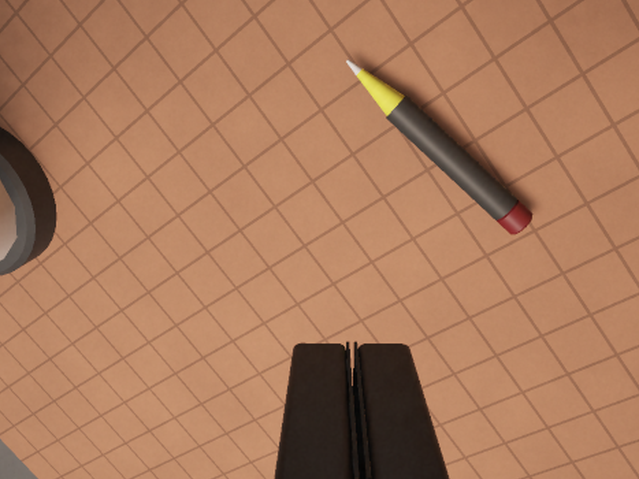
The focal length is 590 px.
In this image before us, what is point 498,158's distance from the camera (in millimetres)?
257

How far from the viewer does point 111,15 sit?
11.10 inches

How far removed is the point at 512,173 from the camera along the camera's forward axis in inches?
10.15

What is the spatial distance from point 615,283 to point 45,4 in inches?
11.85

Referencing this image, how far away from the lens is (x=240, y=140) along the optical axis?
0.289 meters

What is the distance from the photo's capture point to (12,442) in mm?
439

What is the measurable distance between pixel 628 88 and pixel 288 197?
0.159 m

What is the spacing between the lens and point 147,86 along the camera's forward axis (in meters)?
0.292

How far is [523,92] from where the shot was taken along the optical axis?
0.797 feet

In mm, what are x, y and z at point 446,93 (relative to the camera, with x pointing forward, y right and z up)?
(252, 55, 63)

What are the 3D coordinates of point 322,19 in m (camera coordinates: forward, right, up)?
(0.255, 0.001, 0.096)

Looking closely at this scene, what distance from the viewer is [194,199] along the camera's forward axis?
310 mm

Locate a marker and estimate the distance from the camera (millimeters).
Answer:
(446, 153), 250 millimeters

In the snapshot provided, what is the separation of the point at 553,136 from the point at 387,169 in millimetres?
74
